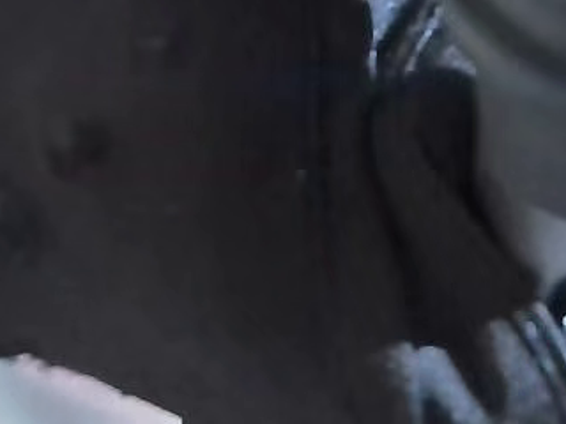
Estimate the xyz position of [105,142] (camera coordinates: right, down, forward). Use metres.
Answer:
(-0.026, -0.010, 0.081)

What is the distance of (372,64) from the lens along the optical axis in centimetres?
7.7

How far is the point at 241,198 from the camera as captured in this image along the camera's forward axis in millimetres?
79

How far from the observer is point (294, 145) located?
3.03 inches

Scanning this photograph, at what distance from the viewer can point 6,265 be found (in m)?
0.09

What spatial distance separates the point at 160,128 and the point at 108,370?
0.134 feet

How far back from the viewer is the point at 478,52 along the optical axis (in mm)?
63

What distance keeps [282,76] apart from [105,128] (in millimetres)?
27

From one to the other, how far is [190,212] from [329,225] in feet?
0.07

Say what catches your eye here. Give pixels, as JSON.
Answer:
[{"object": "dark garment", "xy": [167, 177]}]

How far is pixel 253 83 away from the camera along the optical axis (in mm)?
77

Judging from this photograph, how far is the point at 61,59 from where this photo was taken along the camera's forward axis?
8.1 cm

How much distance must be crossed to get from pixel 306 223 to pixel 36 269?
4.3 cm

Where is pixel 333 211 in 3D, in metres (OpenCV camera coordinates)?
(0.007, 0.000, 0.077)

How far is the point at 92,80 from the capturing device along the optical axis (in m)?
0.08
